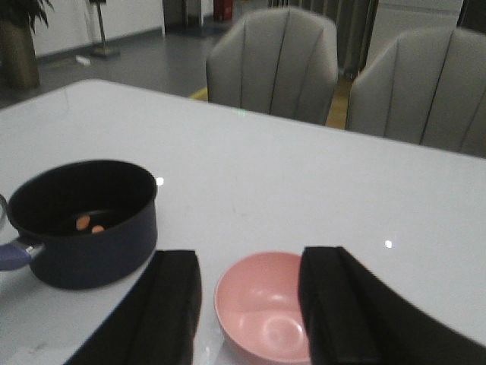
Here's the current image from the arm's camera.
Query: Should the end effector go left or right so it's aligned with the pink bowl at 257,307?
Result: right
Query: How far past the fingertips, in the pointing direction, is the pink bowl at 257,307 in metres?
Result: 0.226
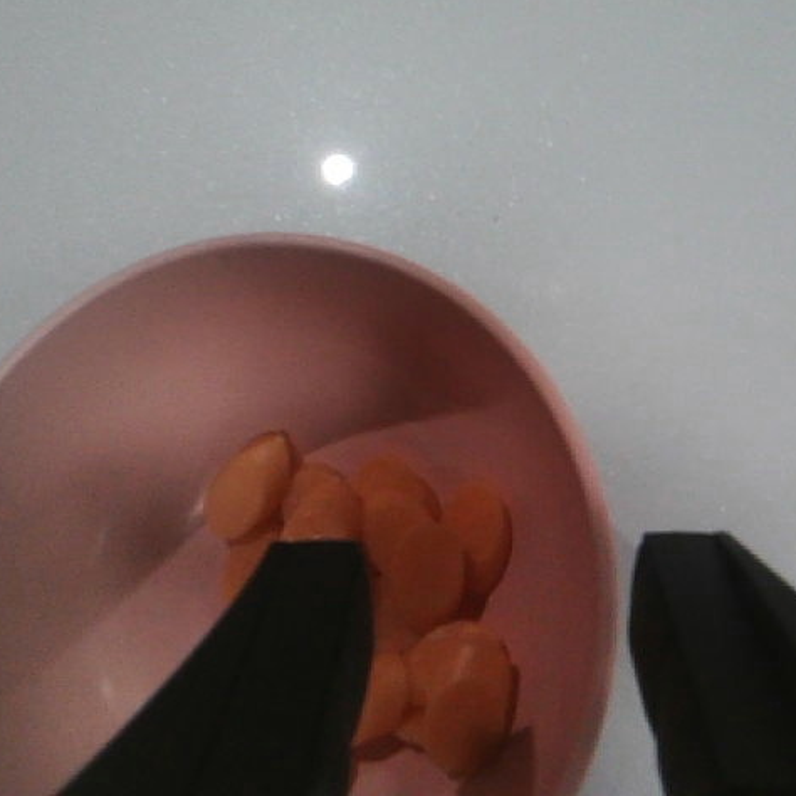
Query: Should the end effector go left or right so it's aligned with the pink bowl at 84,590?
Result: left
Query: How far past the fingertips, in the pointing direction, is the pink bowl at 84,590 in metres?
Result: 0.066
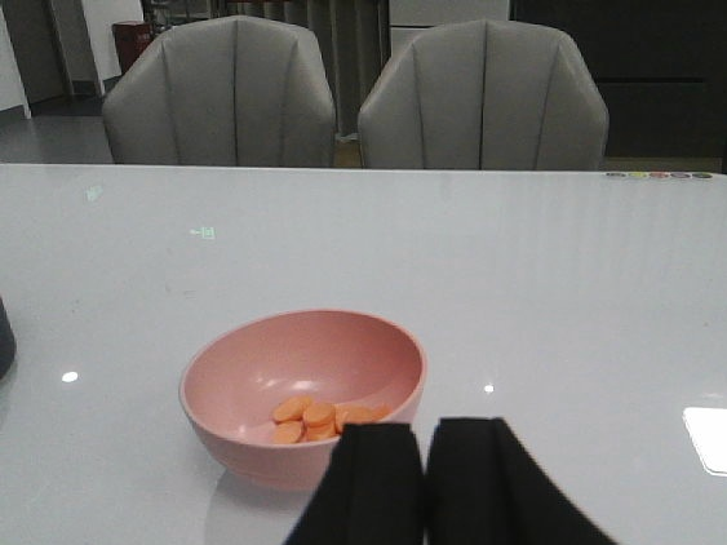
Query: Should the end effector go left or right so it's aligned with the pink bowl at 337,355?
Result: left
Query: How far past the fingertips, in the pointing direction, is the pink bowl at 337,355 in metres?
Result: 0.283
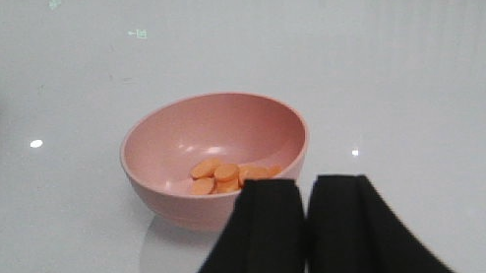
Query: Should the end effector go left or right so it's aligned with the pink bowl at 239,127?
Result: left
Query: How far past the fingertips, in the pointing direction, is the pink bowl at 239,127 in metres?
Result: 0.283
